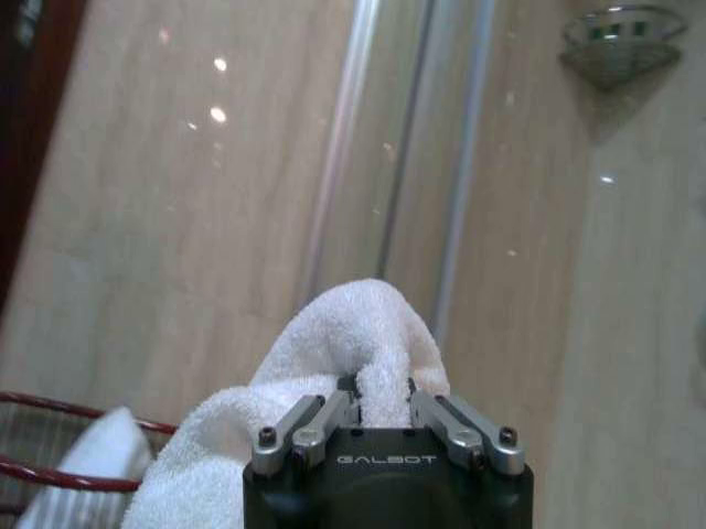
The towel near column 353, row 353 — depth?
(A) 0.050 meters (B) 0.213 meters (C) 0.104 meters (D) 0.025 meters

B

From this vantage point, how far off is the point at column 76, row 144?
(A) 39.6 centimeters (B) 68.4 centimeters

B

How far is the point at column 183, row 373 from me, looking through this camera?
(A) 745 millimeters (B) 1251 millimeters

A

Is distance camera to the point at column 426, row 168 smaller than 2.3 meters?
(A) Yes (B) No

A

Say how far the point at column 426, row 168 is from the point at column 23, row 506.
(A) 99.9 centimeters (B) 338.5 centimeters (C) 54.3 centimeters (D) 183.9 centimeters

A

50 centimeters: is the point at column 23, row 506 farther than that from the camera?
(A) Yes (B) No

A

